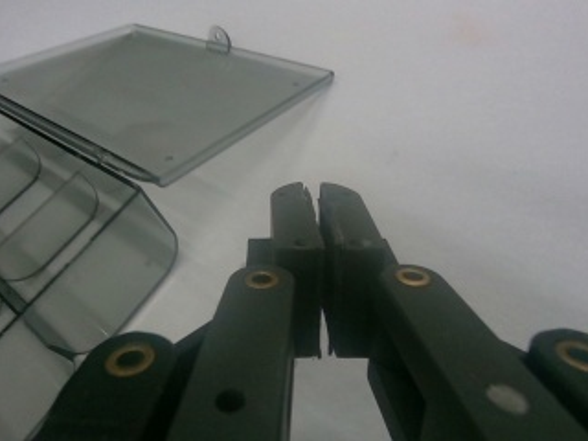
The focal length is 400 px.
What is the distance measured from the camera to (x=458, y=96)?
0.198 metres

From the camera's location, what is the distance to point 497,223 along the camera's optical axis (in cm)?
15.7

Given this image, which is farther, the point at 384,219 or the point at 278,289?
the point at 384,219

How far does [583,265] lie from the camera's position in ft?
0.466

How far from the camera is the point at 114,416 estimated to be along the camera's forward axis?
1.85 inches

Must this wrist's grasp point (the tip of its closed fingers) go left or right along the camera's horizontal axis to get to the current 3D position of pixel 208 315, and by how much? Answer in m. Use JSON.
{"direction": "left", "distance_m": 0.040}

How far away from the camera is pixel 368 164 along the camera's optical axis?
0.611 feet

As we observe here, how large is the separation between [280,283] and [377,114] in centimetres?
15.3

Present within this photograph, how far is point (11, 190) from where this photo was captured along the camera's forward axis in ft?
0.736

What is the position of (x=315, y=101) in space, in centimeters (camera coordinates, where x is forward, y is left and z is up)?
(21.9, -1.1, 6.5)

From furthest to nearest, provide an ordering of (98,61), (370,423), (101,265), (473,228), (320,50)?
(98,61) > (320,50) > (101,265) > (473,228) > (370,423)

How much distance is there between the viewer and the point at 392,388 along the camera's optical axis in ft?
0.230

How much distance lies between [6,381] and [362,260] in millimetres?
160

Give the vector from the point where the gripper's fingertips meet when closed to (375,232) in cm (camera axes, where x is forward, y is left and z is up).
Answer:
(-2.7, -1.2, 0.4)

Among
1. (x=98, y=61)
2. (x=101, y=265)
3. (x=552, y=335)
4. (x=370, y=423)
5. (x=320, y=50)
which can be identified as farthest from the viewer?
(x=98, y=61)

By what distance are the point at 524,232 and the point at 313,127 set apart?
10.8cm

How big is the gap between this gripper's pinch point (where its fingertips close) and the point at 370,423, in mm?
62

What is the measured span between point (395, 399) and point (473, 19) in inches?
9.15

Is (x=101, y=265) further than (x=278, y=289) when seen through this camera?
Yes

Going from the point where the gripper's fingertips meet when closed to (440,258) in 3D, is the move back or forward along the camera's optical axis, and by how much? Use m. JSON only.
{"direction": "forward", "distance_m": 0.041}

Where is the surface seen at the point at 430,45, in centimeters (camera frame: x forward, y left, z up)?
(22.4, -7.6, 9.8)

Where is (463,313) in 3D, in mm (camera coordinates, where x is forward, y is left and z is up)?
(64, -27, -15)

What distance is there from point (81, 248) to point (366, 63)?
181mm

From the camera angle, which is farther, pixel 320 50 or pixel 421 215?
pixel 320 50

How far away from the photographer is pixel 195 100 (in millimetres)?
240

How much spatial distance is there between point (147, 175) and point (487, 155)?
0.470ft

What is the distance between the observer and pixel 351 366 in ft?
0.453
